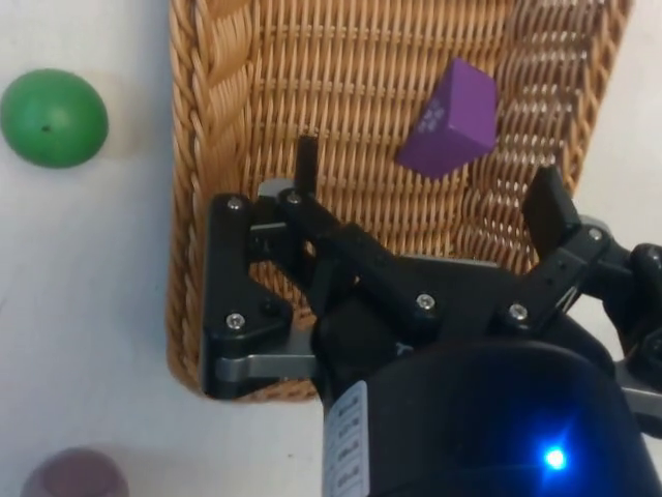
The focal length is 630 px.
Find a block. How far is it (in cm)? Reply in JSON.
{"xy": [450, 119], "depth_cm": 30.7}
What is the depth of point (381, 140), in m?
0.335
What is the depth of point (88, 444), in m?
0.401
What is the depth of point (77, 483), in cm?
39.7
